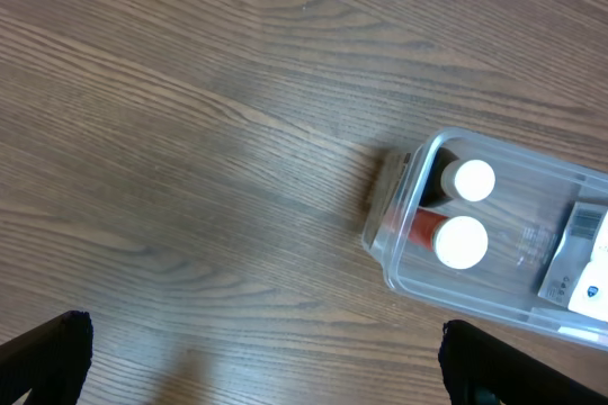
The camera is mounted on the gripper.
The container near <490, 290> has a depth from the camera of 393 mm.
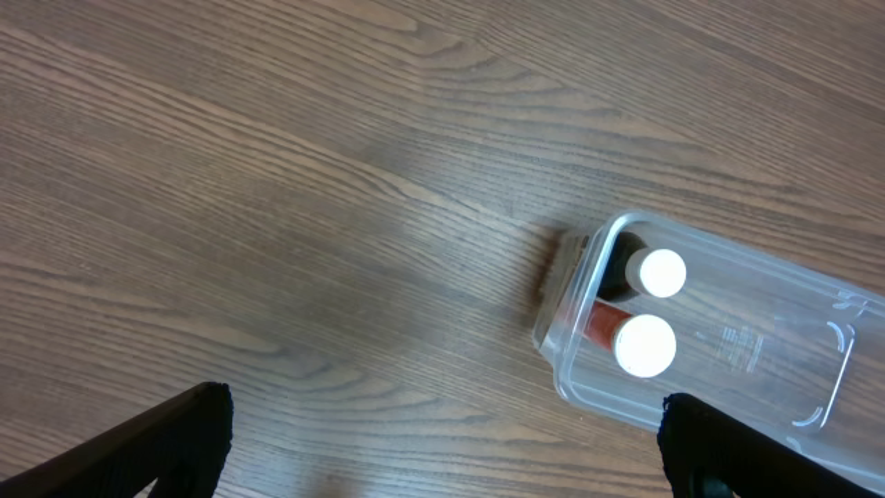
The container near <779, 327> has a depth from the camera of 408 mm.
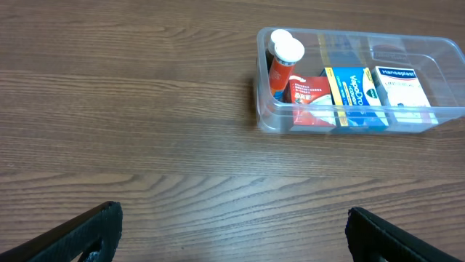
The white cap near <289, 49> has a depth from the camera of 266 mm.
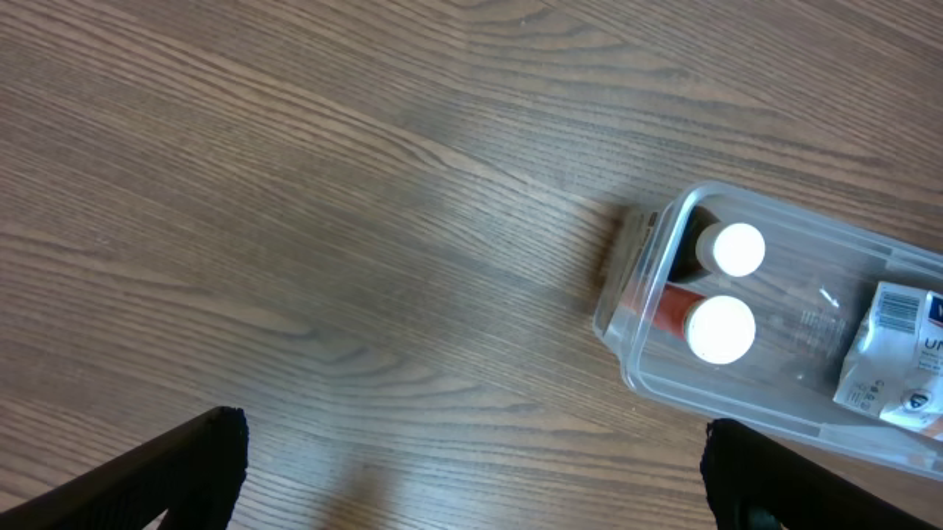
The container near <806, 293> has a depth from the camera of 390 mm.
